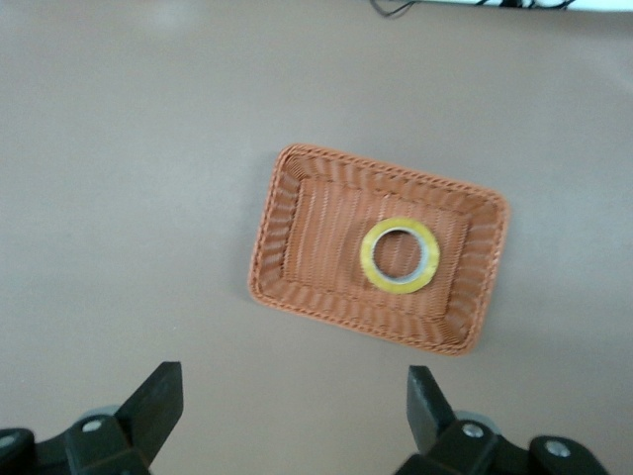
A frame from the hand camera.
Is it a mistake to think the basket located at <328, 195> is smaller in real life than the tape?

yes

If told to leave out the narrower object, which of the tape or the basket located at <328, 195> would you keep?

the basket

